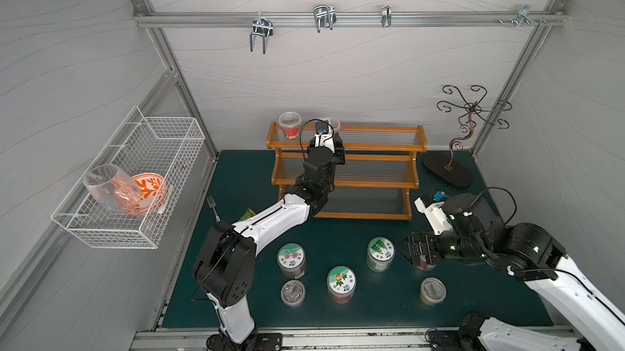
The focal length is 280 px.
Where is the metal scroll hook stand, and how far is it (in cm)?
(467, 121), 86.2 cm
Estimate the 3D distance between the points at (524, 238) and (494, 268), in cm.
6.9
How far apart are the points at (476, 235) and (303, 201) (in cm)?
35.6
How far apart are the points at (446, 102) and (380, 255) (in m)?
0.567
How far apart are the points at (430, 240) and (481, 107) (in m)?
0.614
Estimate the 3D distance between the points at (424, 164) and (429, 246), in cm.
69.3
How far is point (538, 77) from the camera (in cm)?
92.2
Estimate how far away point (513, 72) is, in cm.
98.4
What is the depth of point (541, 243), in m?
0.425
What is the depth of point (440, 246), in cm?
55.5
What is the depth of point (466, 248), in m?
0.506
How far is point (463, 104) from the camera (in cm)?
94.6
